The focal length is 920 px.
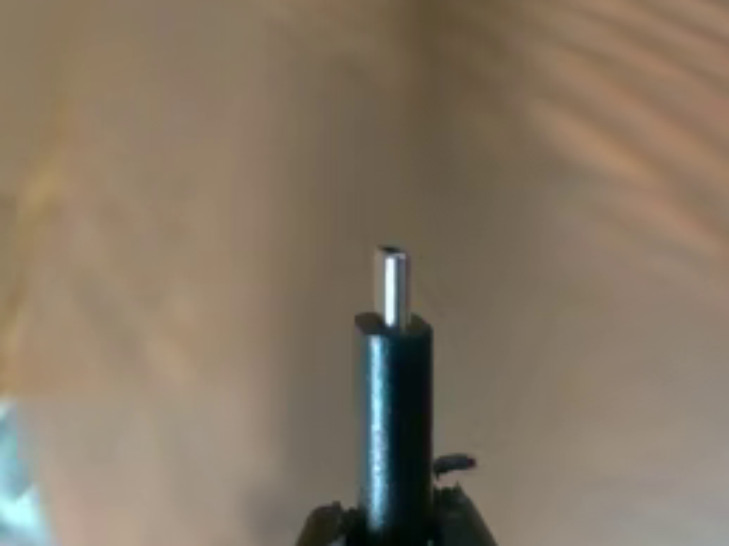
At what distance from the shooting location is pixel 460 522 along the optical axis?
8.7 centimetres

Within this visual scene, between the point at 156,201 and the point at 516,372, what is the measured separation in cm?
35.3

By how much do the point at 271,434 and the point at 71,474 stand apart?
32.0cm

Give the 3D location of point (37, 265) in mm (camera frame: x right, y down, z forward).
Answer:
(-292, -7, 820)

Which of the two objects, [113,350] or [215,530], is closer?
[215,530]

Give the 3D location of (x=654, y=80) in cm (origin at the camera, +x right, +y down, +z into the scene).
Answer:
(8.3, -5.5, 26.0)

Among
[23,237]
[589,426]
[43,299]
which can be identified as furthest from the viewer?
[23,237]

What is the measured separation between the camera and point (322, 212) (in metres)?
0.412

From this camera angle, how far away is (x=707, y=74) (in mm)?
245

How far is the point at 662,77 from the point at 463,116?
0.295 ft

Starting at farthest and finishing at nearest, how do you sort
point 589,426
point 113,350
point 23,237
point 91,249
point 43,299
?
point 23,237 → point 43,299 → point 91,249 → point 113,350 → point 589,426

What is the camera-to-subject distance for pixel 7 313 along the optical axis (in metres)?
0.895

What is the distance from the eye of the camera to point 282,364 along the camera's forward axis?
432 millimetres

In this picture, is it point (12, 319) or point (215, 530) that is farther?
point (12, 319)

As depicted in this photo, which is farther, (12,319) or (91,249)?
(12,319)

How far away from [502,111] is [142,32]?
0.398 metres

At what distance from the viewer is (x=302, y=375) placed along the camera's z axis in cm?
41.5

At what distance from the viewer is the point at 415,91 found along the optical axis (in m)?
0.357

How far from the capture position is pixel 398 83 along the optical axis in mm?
369

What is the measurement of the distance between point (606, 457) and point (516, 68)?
0.431 ft

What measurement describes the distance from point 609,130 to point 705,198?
41 mm

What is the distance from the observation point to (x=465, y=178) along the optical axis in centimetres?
32.8

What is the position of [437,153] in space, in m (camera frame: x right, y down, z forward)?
(0.028, -0.045, 0.344)
